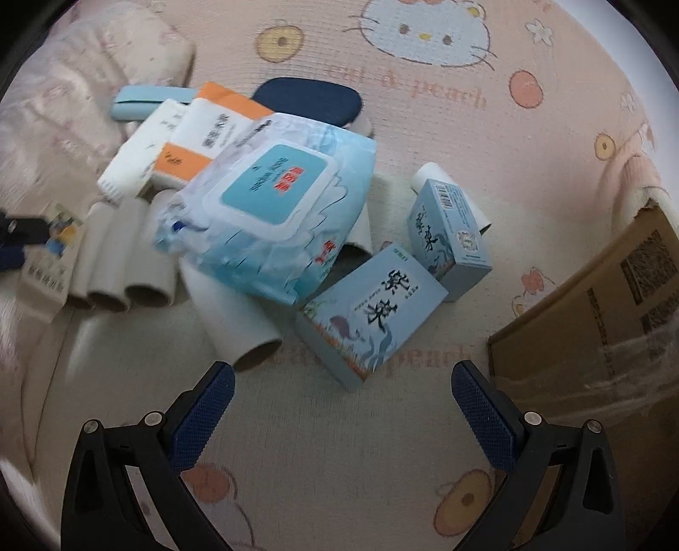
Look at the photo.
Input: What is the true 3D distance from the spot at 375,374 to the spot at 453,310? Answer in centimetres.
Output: 9.2
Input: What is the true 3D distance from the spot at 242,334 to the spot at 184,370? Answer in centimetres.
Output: 6.5
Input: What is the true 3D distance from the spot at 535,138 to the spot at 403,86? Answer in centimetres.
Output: 19.3
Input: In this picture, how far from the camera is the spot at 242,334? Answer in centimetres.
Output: 14.2
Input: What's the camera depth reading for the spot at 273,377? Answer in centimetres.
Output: 16.7
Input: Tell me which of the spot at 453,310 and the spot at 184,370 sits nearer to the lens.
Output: spot at 184,370
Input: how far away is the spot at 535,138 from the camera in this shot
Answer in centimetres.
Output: 23.4
